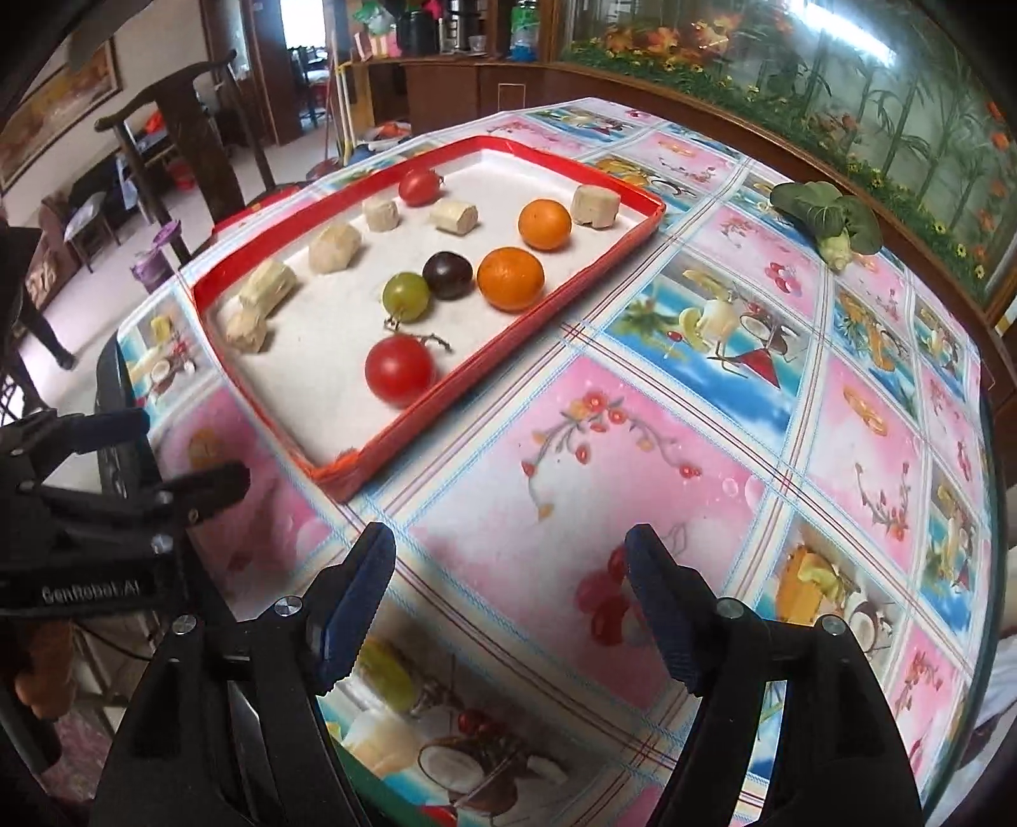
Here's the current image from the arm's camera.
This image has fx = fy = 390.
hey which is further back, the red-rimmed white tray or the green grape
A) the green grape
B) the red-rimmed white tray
A
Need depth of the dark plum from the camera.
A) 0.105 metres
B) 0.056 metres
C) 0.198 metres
C
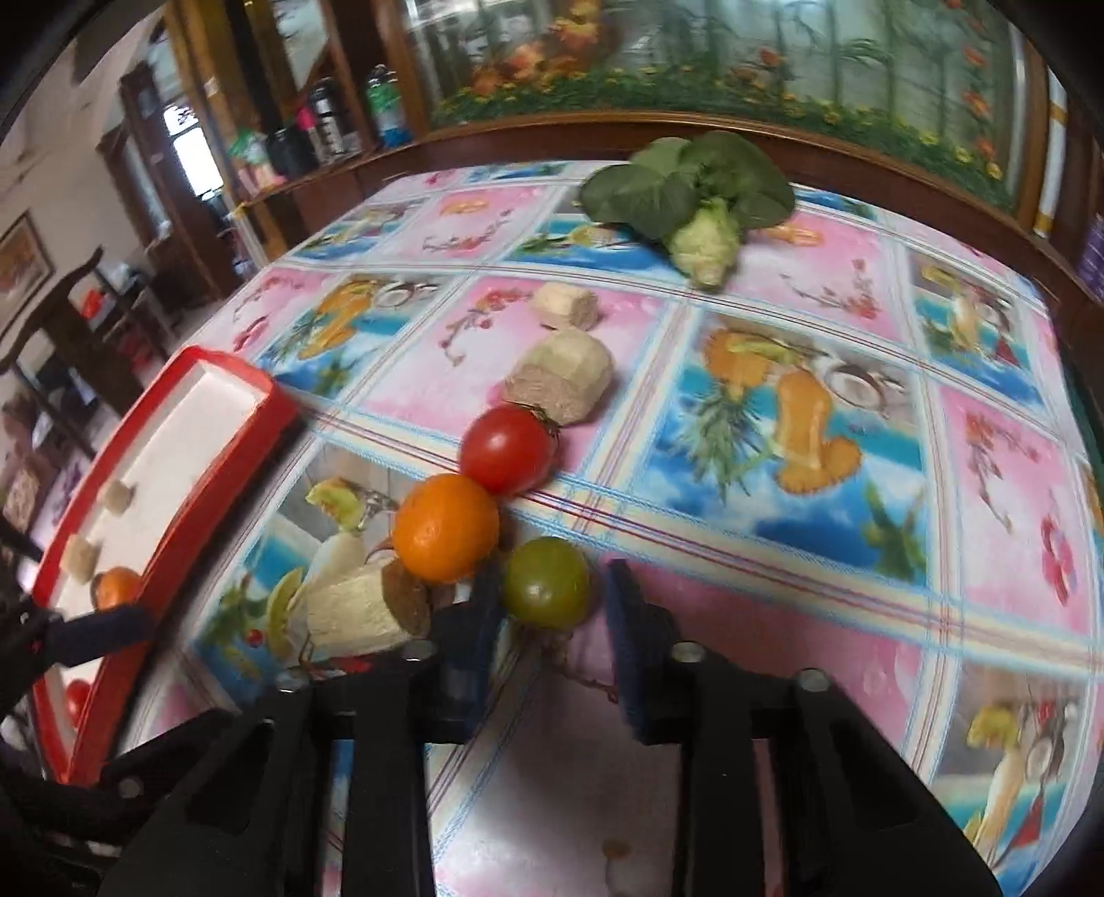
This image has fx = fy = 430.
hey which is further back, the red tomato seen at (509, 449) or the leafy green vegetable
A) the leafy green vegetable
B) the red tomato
A
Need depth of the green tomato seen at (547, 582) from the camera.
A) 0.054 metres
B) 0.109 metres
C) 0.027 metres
B
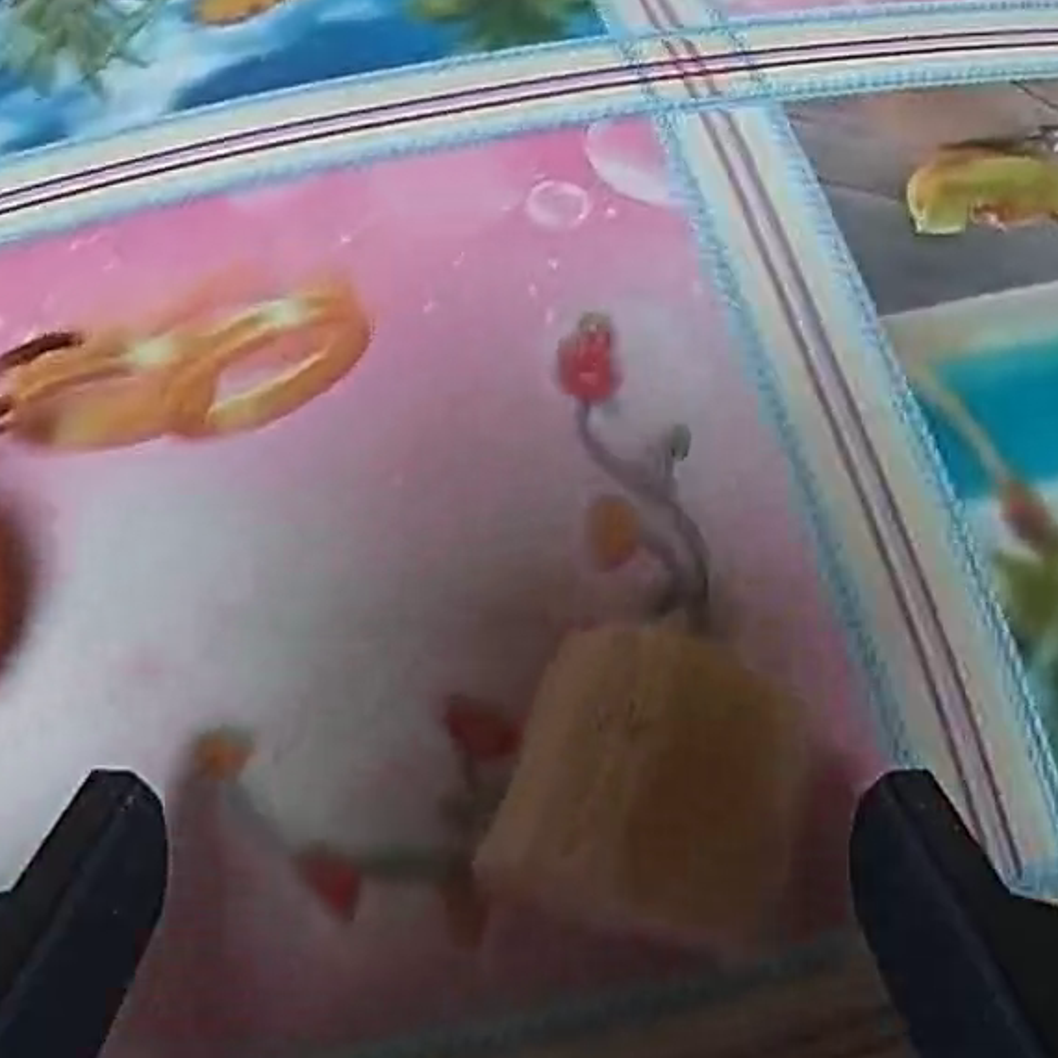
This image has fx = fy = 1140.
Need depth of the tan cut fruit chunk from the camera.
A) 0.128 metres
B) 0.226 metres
A
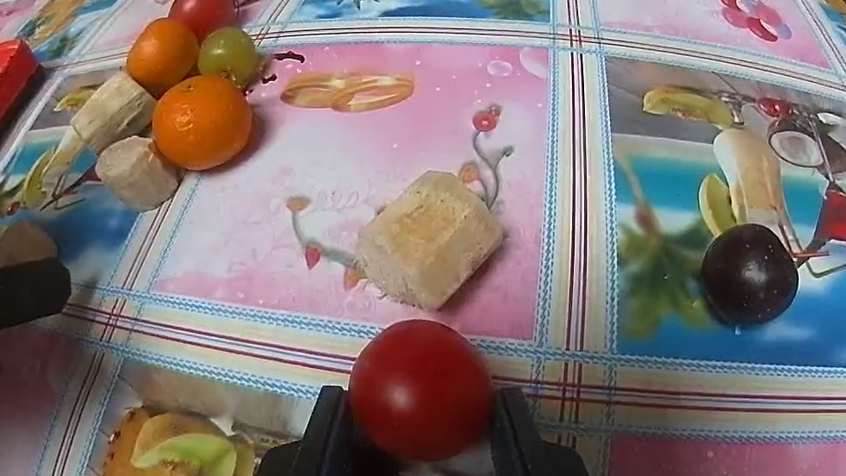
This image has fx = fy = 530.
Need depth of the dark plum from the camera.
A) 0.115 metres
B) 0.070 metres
A
